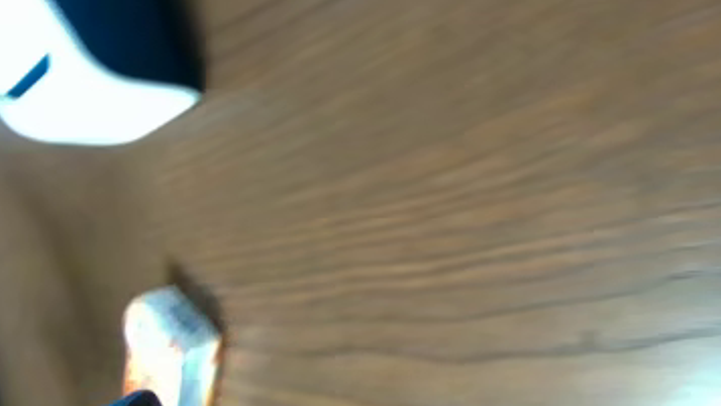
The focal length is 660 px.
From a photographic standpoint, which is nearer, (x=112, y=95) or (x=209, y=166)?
(x=112, y=95)

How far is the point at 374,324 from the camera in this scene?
0.932 ft

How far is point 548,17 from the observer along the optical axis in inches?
7.93

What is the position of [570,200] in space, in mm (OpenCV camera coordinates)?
(69, -1, 208)

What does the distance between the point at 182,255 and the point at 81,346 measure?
174 millimetres

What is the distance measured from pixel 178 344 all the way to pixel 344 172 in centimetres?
14.5

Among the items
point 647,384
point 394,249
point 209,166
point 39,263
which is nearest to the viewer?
point 647,384

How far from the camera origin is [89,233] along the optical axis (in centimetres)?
46.3

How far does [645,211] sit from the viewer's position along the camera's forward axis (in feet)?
0.623

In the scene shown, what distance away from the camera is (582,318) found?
0.212 metres

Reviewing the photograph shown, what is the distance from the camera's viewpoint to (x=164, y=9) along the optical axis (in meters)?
0.342

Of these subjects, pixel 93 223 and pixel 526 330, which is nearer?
pixel 526 330

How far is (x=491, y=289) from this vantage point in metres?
0.237

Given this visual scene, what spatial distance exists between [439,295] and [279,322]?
0.347 feet

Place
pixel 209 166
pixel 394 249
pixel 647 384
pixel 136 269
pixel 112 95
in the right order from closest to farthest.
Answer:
1. pixel 647 384
2. pixel 394 249
3. pixel 112 95
4. pixel 209 166
5. pixel 136 269

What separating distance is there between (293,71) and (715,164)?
18.1 centimetres

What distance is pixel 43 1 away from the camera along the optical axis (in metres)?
0.295

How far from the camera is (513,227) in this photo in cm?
22.5

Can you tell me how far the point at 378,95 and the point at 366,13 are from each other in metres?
0.032

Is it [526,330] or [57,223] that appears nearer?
[526,330]

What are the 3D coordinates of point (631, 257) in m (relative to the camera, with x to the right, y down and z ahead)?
(0.085, 0.017, 0.196)

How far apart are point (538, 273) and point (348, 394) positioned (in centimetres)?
12.4

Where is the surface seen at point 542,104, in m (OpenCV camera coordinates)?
(0.060, -0.033, 0.209)
